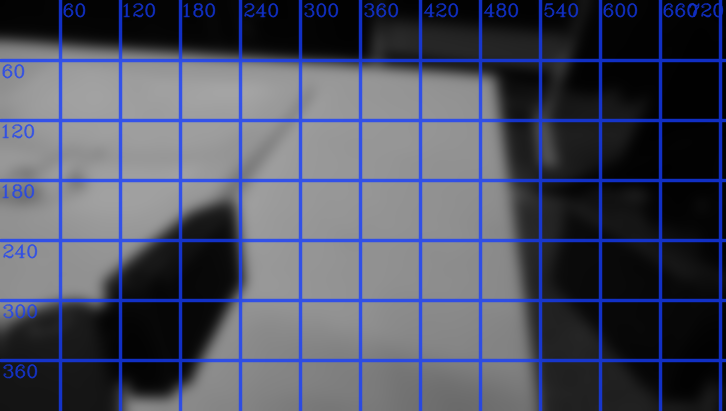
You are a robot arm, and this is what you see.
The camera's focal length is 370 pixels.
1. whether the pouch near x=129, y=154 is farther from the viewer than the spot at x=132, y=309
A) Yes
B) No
A
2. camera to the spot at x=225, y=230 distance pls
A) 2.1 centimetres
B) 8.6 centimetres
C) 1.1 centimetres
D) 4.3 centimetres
B
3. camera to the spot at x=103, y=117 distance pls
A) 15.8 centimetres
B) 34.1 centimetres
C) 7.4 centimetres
B
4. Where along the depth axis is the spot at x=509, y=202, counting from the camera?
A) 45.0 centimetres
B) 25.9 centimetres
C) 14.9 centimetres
B
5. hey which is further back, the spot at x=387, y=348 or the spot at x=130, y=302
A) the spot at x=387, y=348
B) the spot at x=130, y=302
A
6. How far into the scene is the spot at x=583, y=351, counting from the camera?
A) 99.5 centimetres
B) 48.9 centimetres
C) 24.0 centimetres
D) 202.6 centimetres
A
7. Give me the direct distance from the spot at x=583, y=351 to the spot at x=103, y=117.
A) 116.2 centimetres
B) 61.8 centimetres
A
